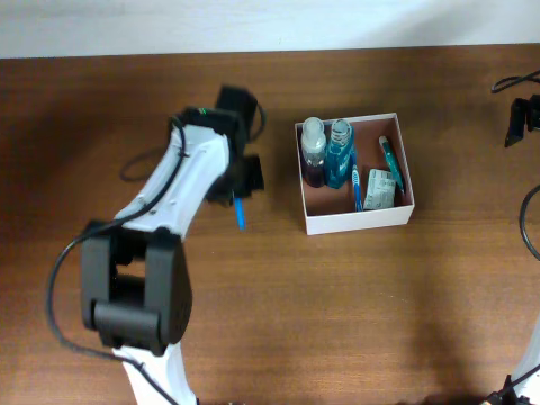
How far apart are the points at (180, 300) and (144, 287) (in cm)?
3.8
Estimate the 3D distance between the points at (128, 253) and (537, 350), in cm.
51.8
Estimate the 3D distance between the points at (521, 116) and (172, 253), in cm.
59.0
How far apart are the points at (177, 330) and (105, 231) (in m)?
0.122
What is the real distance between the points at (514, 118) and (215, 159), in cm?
47.6
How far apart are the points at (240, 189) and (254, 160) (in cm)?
5.7
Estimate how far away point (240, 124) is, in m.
0.660
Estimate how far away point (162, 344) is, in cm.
52.0
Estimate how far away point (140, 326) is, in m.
0.505
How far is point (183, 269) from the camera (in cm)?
51.4
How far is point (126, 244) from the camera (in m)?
0.518
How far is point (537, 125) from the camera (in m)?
0.781
